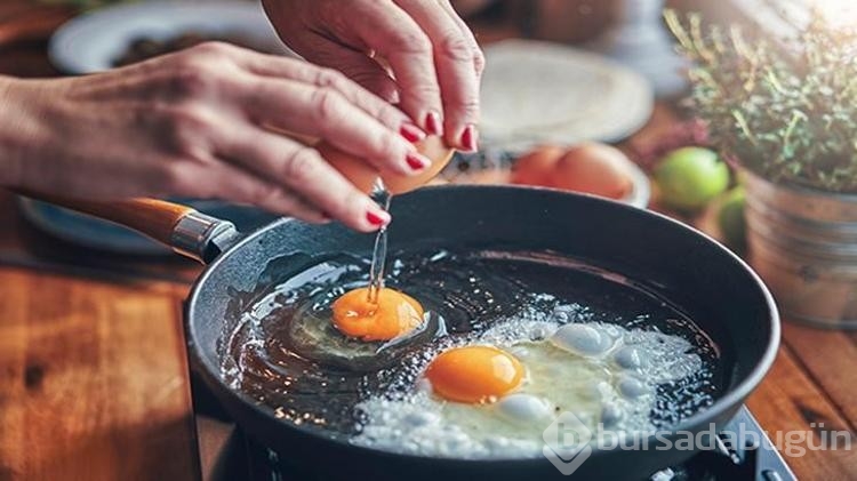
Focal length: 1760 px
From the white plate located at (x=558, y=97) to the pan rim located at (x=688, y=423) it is 63.2 centimeters.
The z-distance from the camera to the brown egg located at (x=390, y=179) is 80.2 centimeters.
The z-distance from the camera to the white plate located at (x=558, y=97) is 134.1 centimeters.
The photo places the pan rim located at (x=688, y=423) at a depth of 73.6 centimeters.
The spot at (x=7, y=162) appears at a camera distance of 73.1 centimeters.
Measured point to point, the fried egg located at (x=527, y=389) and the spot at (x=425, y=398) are 4.8 centimeters apart.
